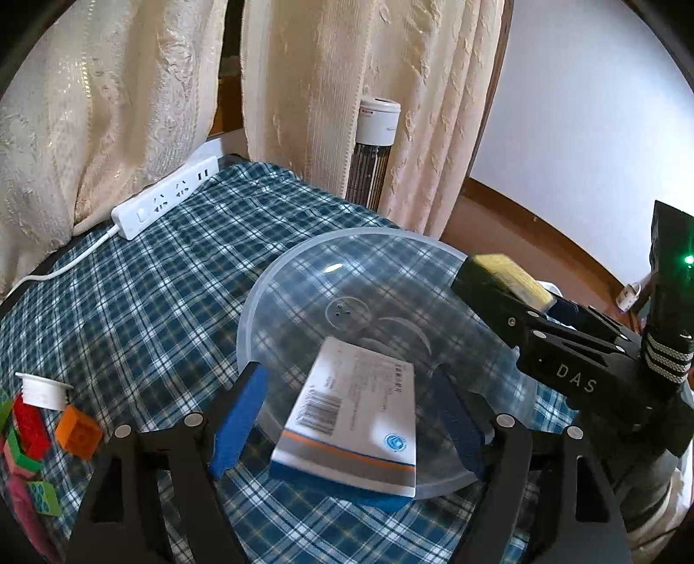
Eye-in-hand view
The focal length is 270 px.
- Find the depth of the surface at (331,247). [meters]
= 0.25
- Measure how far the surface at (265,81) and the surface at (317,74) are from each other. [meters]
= 0.10
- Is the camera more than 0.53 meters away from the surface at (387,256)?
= Nope
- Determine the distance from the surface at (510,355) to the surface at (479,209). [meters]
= 2.24
